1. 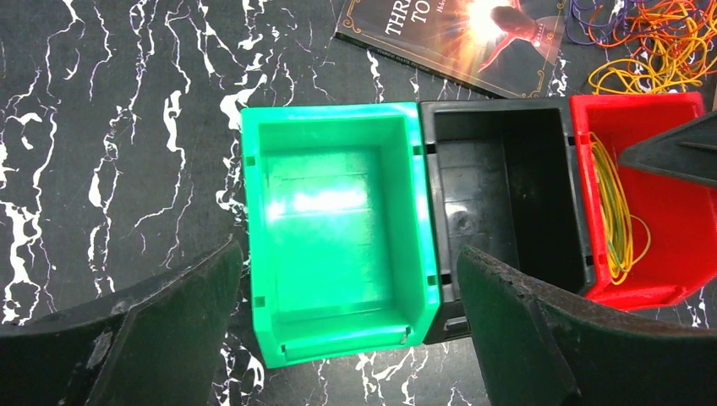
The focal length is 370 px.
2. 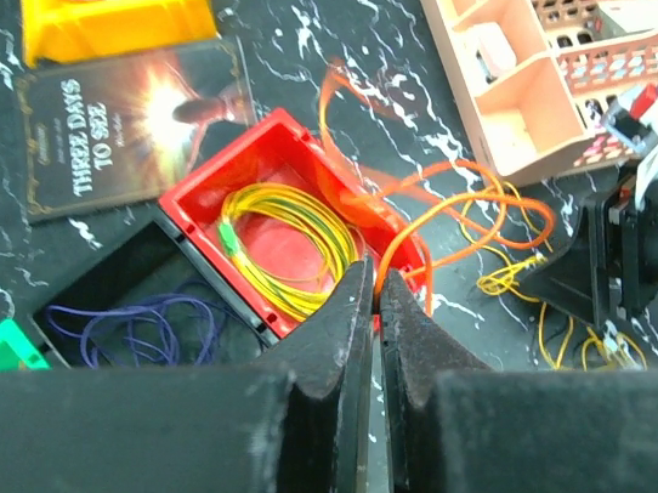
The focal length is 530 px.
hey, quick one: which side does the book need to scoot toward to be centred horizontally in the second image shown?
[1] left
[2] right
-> 2
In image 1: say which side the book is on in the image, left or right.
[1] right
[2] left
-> 1
